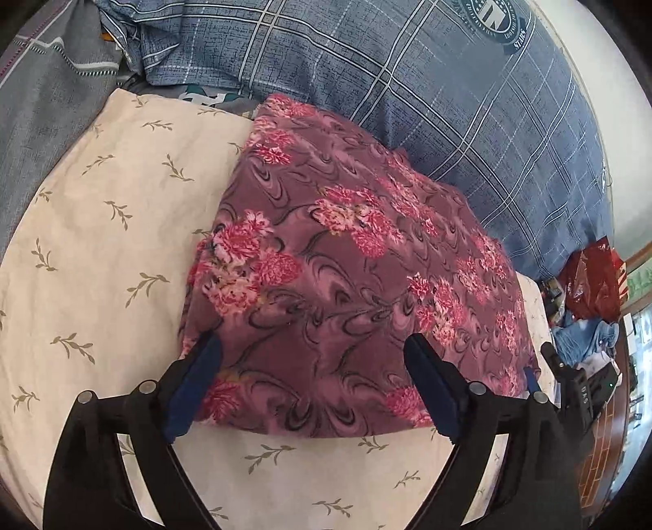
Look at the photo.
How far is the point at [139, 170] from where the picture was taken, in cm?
11.2 centimeters

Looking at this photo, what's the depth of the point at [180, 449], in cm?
7.0 centimeters

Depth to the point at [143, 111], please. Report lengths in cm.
12.8 centimeters

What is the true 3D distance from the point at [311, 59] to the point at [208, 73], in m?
0.121 meters

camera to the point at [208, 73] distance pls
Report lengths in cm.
20.5 centimeters

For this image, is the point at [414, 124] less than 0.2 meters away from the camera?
no

